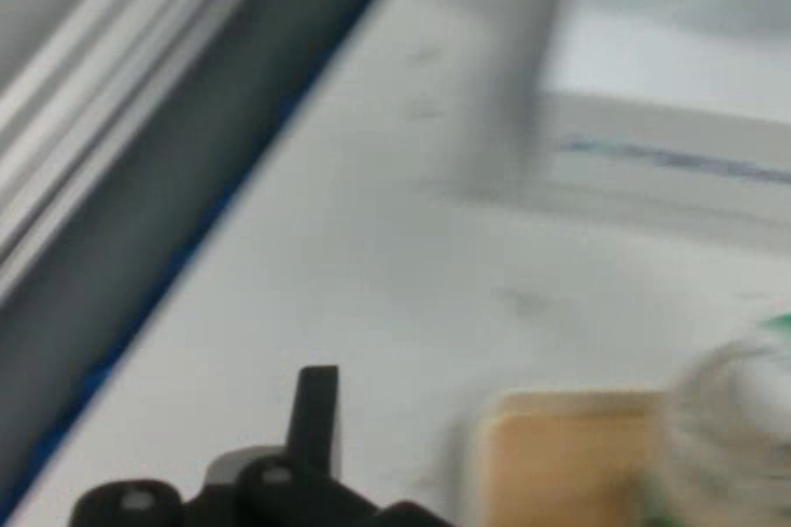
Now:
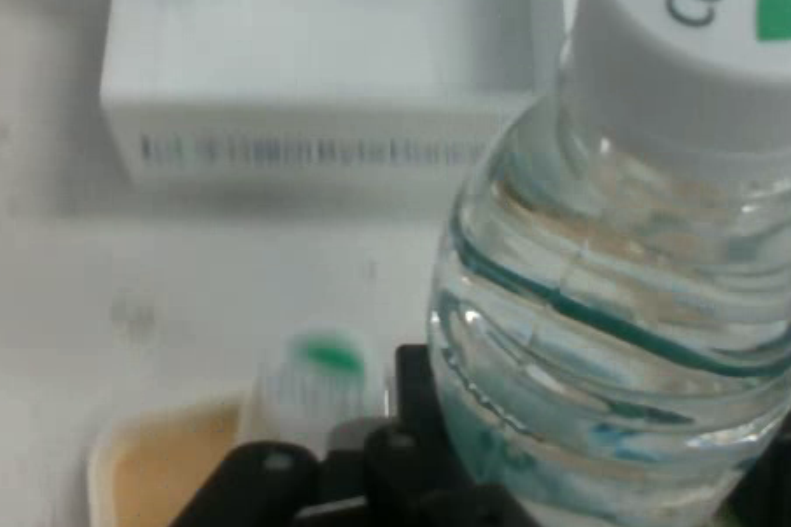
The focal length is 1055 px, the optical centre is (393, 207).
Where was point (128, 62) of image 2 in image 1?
[565, 56]
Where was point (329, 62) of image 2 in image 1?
[739, 84]
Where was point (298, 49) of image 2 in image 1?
[709, 68]
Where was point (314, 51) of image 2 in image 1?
[725, 72]
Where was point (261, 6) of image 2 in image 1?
[677, 24]
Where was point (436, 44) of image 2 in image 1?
out of view
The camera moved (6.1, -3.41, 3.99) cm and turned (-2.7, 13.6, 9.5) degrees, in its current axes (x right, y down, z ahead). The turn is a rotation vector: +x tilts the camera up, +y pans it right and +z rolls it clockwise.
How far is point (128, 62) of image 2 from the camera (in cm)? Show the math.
Same point in image 1: (565, 56)
Lens distortion: small
With the camera's turn undone = (565, 56) rotated by (2.7, -13.6, -9.5) degrees = (283, 1)
Parallax in x = 283 - 128 = 155 px
Pixels from centre = 283 - 393 = -110 px
Depth = (focal length * move right - pixels from centre * move ahead) / parallax = (1055 * 6.1 - (-110) * 3.99) / 155 = (6435.5 - (-438.9)) / 155 = 6874.4 / 155 = 44.4 cm
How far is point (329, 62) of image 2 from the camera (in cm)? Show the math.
Same point in image 1: (739, 84)
Lens distortion: small
With the camera's turn undone = (739, 84) rotated by (2.7, -13.6, -9.5) degrees = (452, 7)
Parallax in x = 452 - 329 = 123 px
Pixels from centre = 452 - 393 = 59 px
Depth = (focal length * move right - pixels from centre * move ahead) / parallax = (1055 * 6.1 - 59 * 3.99) / 123 = (6435.5 - 235.41) / 123 = 6200.09 / 123 = 50.4 cm
